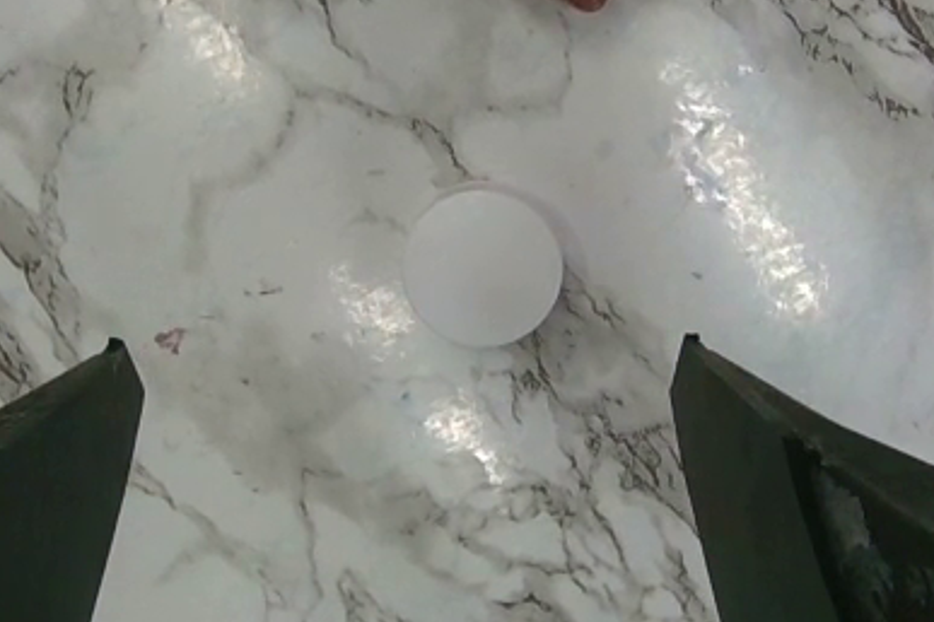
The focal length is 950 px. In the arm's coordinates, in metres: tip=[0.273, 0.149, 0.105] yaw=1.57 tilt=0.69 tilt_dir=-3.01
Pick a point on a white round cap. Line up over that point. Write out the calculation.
White round cap: at (486, 259)
Where the gripper would land: (450, 270)
Error right in the image ~ 0.009 m
Error up in the image ~ 0.003 m
Image right, in the arm's axes = (cos(yaw), sin(yaw)) = (cos(1.57), sin(1.57)) = (0.001, 1.000)
Image up, in the arm's axes = (-sin(yaw), cos(yaw)) = (-1.000, 0.001)
Move = error right * image right + error up * image up = 0.009 * (0.001, 1.000) + 0.003 * (-1.000, 0.001) = (-0.003, 0.009) m
Goal = tip + move = (0.273, 0.149) + (-0.003, 0.009) = (0.270, 0.158) m
Distance to move = sqrt((-0.003)**2 + 0.009**2) = 0.009 m
Lined up to begin with (within 0.02 m)? 0.009 < 0.02, so yes
